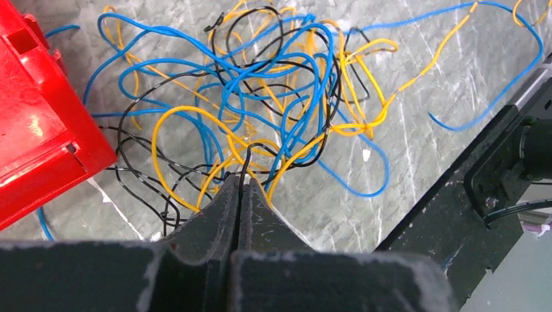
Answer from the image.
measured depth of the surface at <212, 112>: 9.0 inches
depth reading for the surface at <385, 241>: 12.4 inches
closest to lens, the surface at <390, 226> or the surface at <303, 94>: the surface at <303, 94>
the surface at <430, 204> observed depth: 13.0 inches
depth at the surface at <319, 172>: 10.7 inches
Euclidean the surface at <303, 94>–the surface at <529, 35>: 12.2 inches
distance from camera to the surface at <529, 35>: 15.6 inches
